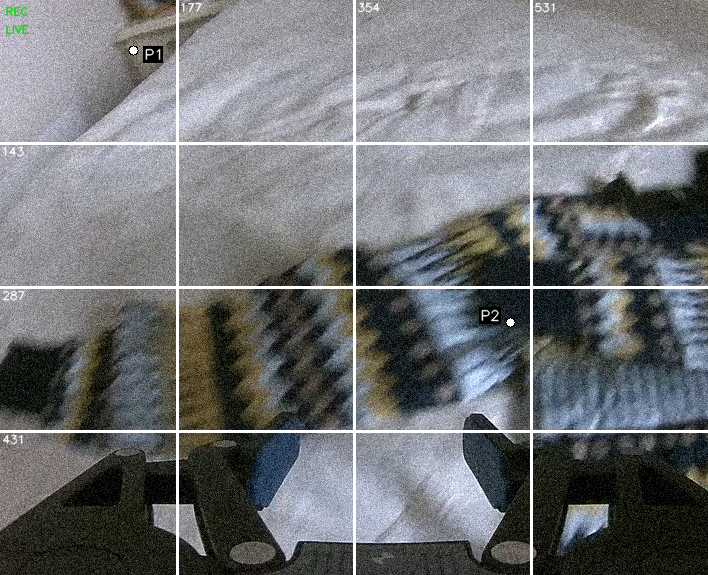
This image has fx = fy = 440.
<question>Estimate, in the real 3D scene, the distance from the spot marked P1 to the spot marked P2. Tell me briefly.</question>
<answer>Estimated: 1.717 meters.</answer>
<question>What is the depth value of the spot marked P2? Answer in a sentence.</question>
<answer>I'd say 0.287 meters.</answer>
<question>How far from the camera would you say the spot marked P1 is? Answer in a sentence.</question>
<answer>It's roughly 1.362 meters from the lens.</answer>
